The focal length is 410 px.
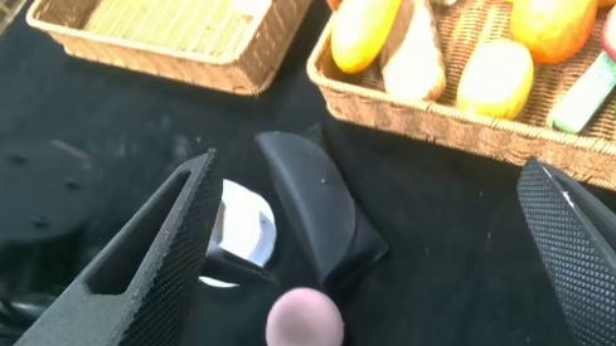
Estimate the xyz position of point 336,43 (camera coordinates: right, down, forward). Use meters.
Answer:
(0.029, -0.125, 0.398)

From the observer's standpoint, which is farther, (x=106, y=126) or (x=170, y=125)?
(x=106, y=126)

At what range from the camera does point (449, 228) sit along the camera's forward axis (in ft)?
1.193

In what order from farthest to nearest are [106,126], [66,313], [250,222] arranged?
[106,126]
[250,222]
[66,313]

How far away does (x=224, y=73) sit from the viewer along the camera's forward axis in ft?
1.597

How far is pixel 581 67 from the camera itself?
37.3 cm

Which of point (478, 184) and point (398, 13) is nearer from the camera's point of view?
point (478, 184)

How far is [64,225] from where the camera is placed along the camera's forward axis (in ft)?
1.747

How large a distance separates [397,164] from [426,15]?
15.1 cm

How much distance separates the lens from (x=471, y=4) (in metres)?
0.442

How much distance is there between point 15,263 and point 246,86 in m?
0.366

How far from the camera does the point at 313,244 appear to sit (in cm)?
36.8

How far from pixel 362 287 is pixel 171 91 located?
0.371m

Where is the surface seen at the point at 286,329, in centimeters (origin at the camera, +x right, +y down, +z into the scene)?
(-1.7, 13.0, 33.8)

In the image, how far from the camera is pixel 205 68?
498mm

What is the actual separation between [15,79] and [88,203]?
1.056 ft

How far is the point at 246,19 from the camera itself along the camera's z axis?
561mm

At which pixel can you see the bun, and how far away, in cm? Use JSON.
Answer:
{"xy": [305, 327], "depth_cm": 33.4}
